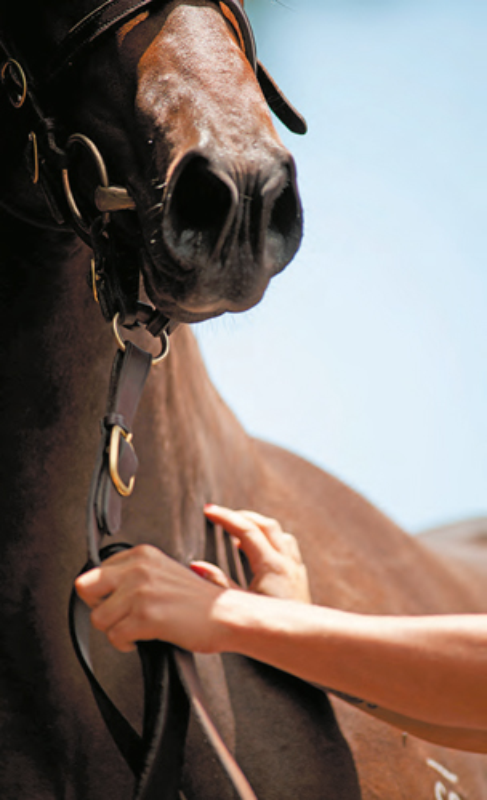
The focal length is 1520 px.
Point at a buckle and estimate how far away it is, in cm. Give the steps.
Location: (114, 461)
Edge pixels: (116, 426), (122, 496)
Size in the image = sqrt((122 - 116)**2 + (496 - 426)**2) = 70 px
True size ~ 5.4 cm
Depth = focal length * true size / size in the image = 1520 * 5.4 / 70 = 117.3 cm
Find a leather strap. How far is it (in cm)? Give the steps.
Location: (117, 448)
Edge pixels: (93, 564), (133, 344)
Size in the image = sqrt((133 - 93)**2 + (564 - 344)**2) = 224 px
True size ~ 17.2 cm
Depth = focal length * true size / size in the image = 1520 * 17.2 / 224 = 116.7 cm
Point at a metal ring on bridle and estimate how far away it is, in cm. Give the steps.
Location: (100, 175)
Edge pixels: (85, 136), (85, 232)
Size in the image = 232 - 136 = 96 px
True size ~ 7.1 cm
Depth = focal length * true size / size in the image = 1520 * 7.1 / 96 = 112.4 cm
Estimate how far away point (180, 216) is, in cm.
104.9
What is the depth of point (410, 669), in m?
1.14
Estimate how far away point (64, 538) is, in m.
1.27
